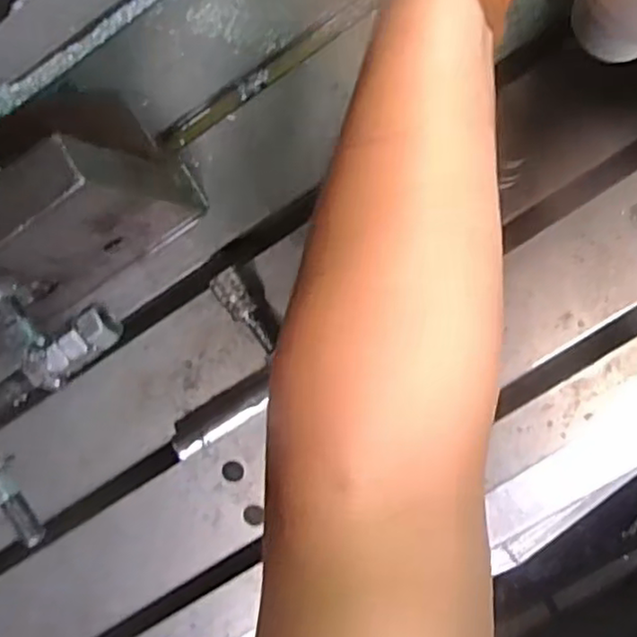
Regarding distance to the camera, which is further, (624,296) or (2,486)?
(624,296)

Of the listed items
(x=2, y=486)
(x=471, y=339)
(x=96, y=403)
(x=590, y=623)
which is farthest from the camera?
(x=590, y=623)

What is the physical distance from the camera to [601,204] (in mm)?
515

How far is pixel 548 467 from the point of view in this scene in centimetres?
63.0

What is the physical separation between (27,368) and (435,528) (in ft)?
0.861

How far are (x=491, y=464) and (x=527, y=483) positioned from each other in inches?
4.64

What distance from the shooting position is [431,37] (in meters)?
0.279

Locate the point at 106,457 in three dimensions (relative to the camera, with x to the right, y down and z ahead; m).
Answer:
(-0.178, 0.116, 0.559)

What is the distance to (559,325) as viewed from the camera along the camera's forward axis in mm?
520

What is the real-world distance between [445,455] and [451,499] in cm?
1.7

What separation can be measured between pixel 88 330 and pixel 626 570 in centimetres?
75.3

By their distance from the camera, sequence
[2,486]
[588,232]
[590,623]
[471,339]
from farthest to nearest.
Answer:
[590,623]
[588,232]
[2,486]
[471,339]

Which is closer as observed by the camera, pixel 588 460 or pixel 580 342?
pixel 580 342

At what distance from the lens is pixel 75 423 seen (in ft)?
1.911

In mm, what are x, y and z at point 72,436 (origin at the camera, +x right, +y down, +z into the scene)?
(-214, 102, 577)

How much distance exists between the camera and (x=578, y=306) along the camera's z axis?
51.9 centimetres

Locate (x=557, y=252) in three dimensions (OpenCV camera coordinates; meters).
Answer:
(0.187, -0.052, 0.518)

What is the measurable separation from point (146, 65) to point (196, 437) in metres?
0.308

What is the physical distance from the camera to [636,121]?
1.754ft

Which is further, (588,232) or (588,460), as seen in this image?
(588,460)

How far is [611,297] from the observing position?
518 mm

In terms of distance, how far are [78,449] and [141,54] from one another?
33.3cm

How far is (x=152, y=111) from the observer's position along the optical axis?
0.560 m
